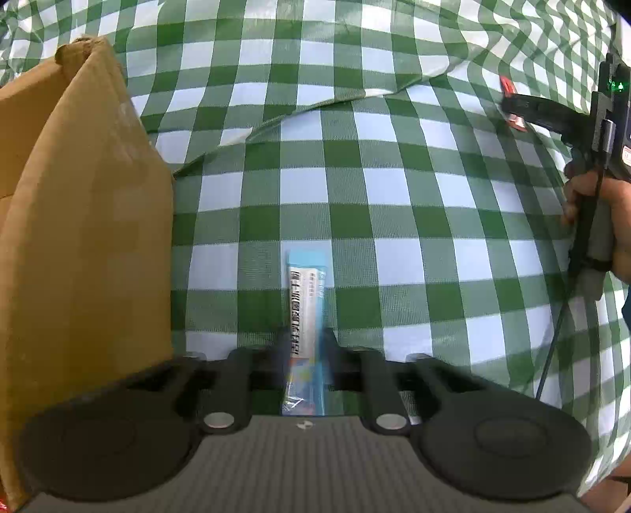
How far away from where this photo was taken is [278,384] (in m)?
0.094

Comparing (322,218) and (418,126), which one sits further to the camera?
(418,126)

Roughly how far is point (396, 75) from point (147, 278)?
266 millimetres

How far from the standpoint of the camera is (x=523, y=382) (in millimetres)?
150

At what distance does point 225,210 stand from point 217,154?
0.050 metres

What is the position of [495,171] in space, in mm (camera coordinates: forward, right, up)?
(210, 166, 80)

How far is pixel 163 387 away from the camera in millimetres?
74

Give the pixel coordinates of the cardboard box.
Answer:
(79, 237)

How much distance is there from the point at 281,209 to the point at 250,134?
0.235ft

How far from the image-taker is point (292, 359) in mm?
152

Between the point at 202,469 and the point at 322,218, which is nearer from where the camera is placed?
the point at 202,469

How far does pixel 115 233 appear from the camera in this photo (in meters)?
0.106

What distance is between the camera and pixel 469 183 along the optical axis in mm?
203

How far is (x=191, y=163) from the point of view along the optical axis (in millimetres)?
199

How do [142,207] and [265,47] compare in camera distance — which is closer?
[142,207]

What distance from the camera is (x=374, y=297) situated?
6.70 inches

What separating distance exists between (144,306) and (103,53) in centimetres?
12.1

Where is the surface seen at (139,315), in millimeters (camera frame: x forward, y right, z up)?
(122, -80, -25)
